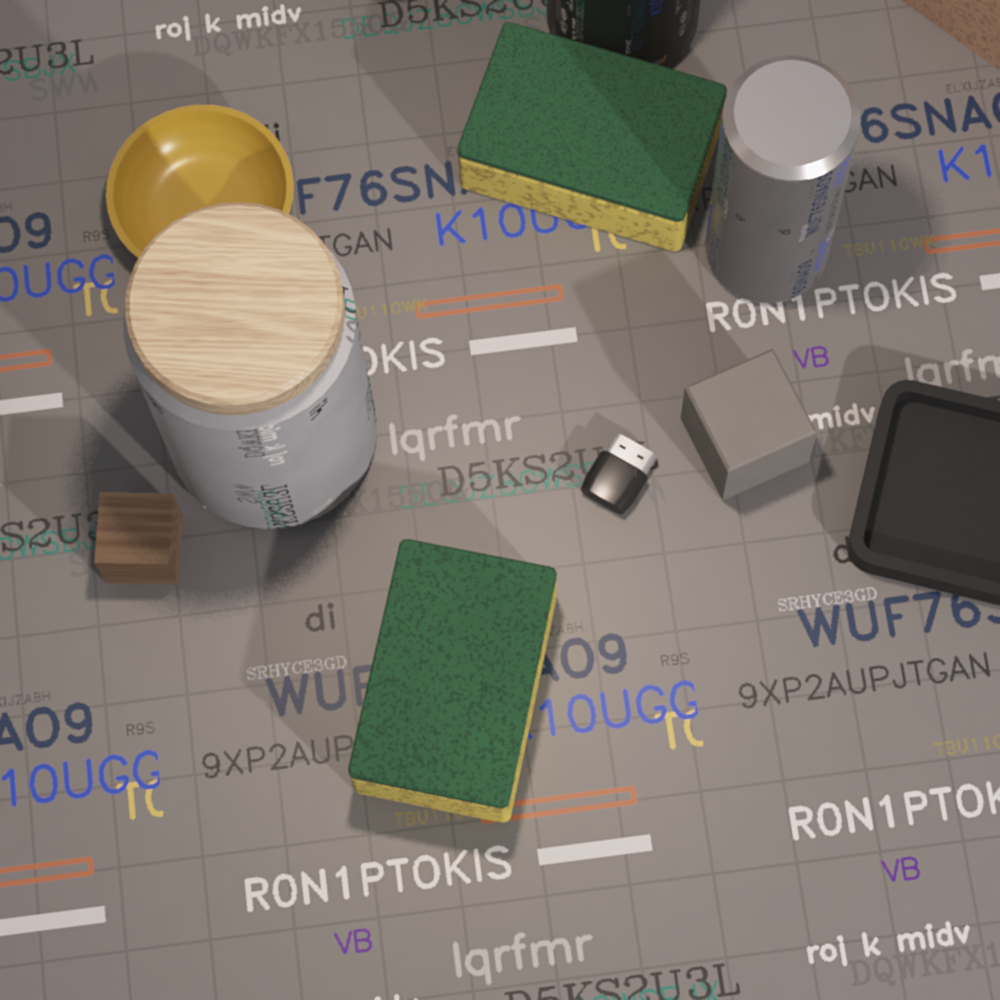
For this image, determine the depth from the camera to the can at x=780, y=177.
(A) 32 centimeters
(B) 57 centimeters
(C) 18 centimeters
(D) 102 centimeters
D
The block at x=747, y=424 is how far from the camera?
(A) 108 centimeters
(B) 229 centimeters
A
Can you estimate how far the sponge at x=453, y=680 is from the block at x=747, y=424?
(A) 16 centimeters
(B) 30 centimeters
A
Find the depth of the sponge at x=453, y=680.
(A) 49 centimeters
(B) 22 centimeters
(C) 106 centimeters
C
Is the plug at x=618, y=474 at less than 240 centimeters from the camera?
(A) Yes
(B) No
A
